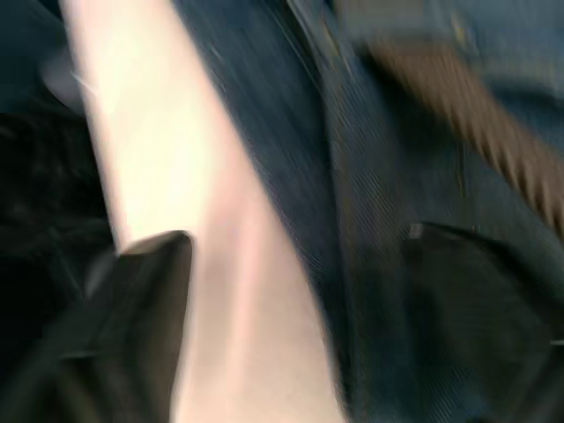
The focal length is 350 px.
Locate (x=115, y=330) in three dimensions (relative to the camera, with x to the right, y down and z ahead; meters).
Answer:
(-0.027, 0.020, 0.056)

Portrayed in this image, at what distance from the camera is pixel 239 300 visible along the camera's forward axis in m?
0.135

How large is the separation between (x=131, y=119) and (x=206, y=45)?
0.067 metres

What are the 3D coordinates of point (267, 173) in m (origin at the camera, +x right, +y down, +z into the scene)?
(-0.005, -0.011, 0.120)

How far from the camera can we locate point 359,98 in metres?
0.103

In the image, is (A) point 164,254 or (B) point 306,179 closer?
(A) point 164,254

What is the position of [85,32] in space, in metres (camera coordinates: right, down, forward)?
(-0.115, -0.102, 0.201)

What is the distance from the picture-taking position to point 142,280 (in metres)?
0.066

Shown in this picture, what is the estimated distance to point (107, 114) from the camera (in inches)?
7.11

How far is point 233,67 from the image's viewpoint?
132 mm

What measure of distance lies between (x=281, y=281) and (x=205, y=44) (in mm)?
98

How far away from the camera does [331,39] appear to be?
11.0 centimetres

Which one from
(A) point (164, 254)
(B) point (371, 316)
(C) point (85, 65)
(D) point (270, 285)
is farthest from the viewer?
(C) point (85, 65)

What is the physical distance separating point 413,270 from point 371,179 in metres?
0.028

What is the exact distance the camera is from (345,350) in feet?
0.334

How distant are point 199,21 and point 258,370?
5.56 inches

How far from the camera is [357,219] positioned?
0.102 meters

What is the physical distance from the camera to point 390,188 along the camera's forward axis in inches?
4.00

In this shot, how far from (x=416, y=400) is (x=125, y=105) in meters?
0.185

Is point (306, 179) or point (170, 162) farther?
point (170, 162)

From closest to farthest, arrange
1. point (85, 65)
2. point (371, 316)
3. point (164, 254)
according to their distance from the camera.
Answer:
point (164, 254), point (371, 316), point (85, 65)

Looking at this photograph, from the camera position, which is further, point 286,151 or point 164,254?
point 286,151

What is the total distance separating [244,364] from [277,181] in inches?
2.74
